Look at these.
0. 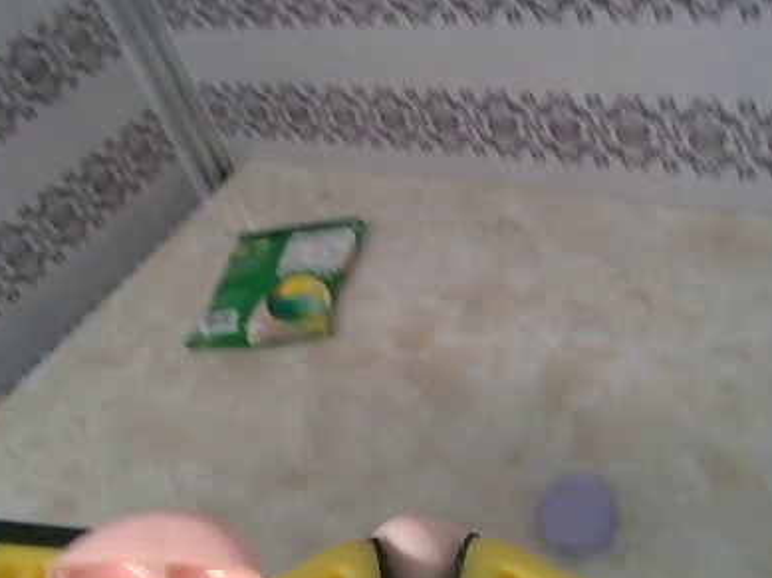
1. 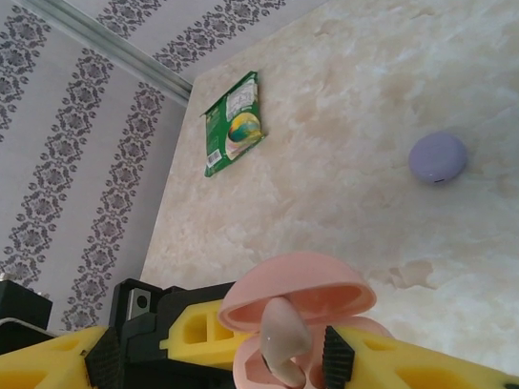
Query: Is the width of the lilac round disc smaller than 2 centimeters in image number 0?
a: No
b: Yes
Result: a
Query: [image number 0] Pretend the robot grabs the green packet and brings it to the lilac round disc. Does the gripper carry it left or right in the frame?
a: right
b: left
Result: a
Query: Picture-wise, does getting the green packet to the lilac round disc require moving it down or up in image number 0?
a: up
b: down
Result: b
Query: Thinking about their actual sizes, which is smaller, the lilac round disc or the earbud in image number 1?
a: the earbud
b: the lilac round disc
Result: a
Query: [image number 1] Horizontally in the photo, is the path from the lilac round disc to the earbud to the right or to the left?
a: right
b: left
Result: b
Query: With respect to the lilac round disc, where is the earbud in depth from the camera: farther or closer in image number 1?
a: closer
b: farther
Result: a
